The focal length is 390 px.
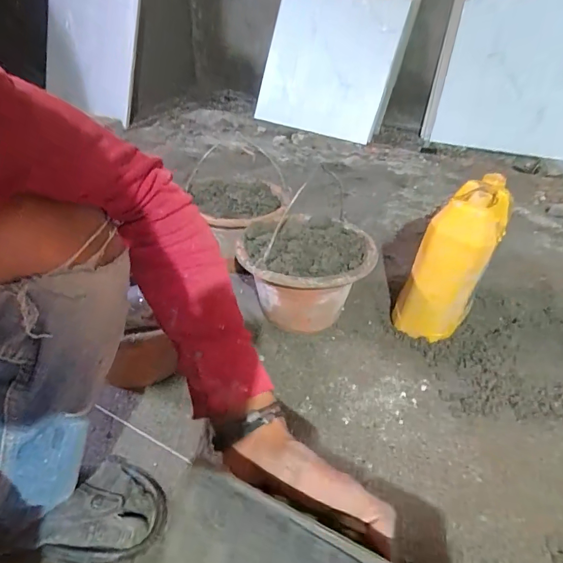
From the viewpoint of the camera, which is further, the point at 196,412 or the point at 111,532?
the point at 111,532

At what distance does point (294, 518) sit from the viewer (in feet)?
0.759

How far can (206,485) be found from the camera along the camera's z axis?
0.240m

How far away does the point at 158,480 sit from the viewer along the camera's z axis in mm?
533

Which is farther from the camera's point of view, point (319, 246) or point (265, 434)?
point (319, 246)

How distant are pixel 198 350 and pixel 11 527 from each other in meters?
0.327

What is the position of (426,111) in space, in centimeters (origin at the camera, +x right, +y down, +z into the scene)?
(65.4, -77.7, 182.2)

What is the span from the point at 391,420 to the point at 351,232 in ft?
1.136

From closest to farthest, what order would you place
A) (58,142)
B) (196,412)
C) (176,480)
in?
(58,142)
(196,412)
(176,480)

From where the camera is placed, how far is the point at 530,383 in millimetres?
687

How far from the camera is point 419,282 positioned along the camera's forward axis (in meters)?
0.734

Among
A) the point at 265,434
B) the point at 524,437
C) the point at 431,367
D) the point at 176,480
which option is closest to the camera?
the point at 265,434

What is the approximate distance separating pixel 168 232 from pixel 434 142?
1.854 m

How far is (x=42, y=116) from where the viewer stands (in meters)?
0.242

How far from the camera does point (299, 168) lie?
150.2 centimetres

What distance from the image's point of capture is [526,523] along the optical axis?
529 millimetres

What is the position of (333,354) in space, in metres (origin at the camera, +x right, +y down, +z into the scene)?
(0.095, 0.135, 0.738)

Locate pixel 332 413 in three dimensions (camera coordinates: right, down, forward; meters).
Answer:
(0.081, 0.213, 0.646)

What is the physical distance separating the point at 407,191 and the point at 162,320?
1.249 m

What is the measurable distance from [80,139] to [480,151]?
6.301ft

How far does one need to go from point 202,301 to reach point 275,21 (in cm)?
218.4

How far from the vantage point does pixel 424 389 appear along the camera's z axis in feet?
2.256

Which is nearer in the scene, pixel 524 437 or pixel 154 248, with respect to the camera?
pixel 154 248
